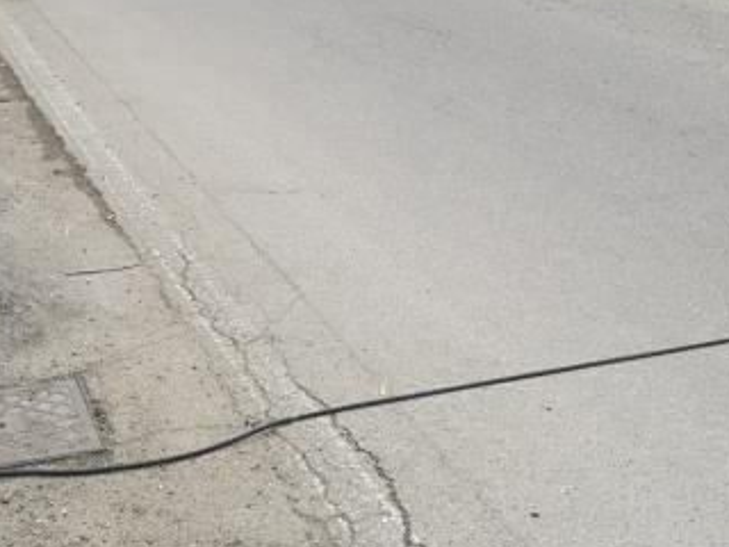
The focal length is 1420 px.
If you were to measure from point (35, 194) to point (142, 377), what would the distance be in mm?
2260

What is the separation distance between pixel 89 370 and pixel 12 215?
1.84 metres

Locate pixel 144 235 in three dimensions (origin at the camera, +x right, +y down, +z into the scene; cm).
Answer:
(-97, -17, 622)

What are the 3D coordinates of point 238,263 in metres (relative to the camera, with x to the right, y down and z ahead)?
(-0.53, -0.04, 5.87)

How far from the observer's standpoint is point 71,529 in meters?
3.81

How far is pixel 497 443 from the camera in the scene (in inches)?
170

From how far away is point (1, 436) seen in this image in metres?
4.33

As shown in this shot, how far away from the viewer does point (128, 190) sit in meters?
6.88

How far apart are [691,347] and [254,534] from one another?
1864 mm

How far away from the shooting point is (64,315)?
209 inches

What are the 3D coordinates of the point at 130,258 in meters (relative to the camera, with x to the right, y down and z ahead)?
(-0.98, -0.06, 5.93)

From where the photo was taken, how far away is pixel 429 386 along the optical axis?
15.4 feet

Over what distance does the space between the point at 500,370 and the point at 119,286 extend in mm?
1669

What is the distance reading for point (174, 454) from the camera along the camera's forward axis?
13.9 ft

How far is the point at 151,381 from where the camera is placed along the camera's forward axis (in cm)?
476

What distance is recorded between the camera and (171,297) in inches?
217

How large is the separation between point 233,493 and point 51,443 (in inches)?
25.6

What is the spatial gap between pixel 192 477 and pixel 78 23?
7687mm
